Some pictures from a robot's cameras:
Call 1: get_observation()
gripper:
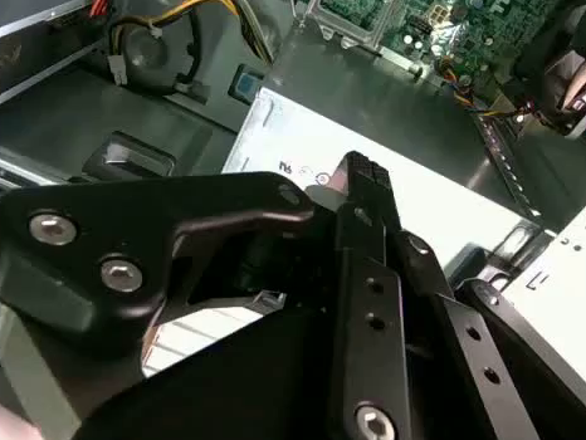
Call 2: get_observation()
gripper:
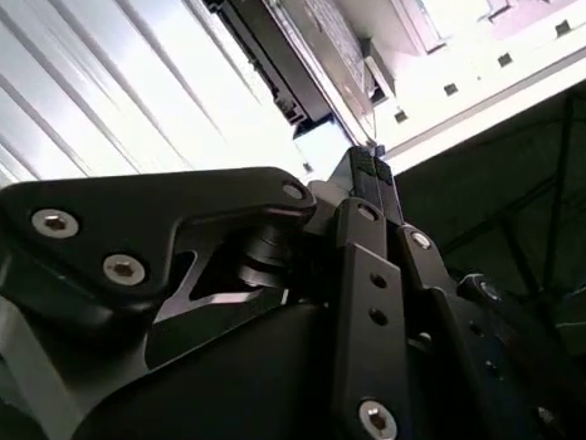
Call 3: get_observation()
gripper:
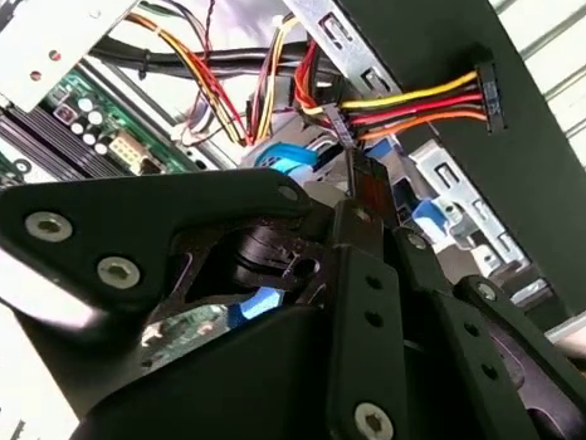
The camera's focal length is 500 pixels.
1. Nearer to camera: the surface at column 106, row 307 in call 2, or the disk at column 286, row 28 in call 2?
It's the surface at column 106, row 307 in call 2.
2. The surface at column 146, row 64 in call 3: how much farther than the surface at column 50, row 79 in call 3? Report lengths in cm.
10.0 cm.
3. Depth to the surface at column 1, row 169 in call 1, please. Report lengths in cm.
22.3 cm or so.
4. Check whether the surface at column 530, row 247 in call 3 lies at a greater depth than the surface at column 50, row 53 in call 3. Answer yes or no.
yes
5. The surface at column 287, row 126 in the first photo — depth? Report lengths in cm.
Roughly 20.6 cm.
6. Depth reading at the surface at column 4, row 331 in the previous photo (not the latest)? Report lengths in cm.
It's 7.6 cm away.
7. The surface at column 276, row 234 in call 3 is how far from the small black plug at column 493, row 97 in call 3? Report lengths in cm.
8.4 cm
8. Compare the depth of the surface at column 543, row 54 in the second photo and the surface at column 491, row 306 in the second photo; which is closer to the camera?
The surface at column 491, row 306 in the second photo.
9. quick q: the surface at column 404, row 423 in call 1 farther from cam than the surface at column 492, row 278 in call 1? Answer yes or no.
no
